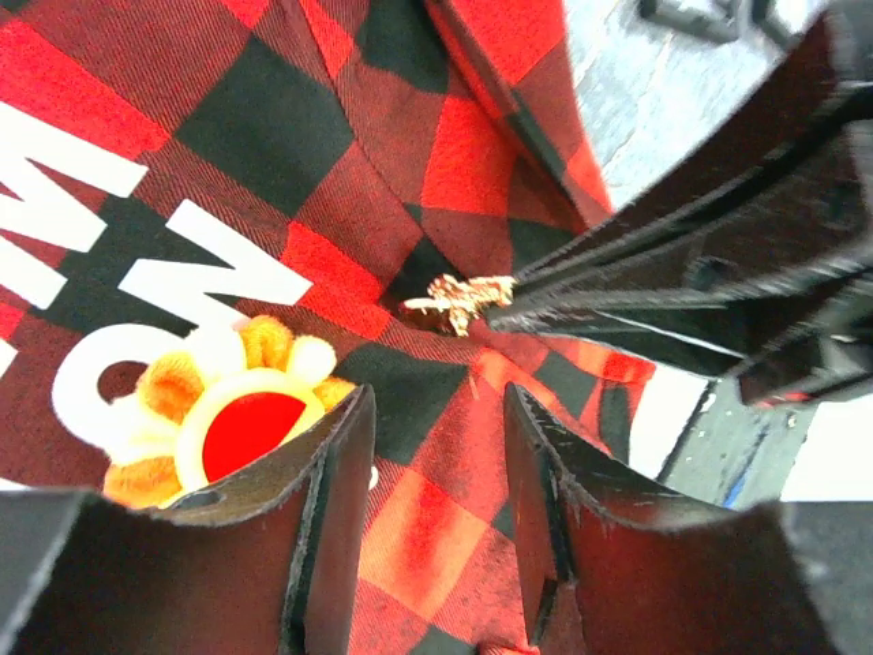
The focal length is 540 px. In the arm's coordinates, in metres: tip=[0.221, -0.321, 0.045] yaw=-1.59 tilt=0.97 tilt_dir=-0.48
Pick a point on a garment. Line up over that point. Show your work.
Garment: pixel (292, 160)
Spot straight below the gripper: (394, 385)
Offset right in the picture: about -0.031 m
Offset up in the picture: about 0.067 m
Picture right, in the arm's axes = (cos(yaw), sin(yaw)) = (cos(-1.59), sin(-1.59)) = (-0.019, -1.000)
Picture up, in the arm's axes = (-sin(yaw), cos(yaw)) = (1.000, -0.019)
Move = offset right * picture right + offset up * picture up = -0.031 * (-0.019, -1.000) + 0.067 * (1.000, -0.019) = (0.068, 0.030) m
New position = tip + move = (0.221, -0.321) + (0.068, 0.030) = (0.289, -0.291) m
Distance to move = sqrt(0.068^2 + 0.030^2) = 0.074 m
Lined up to begin with (within 0.02 m)? 0.074 >= 0.02, so no
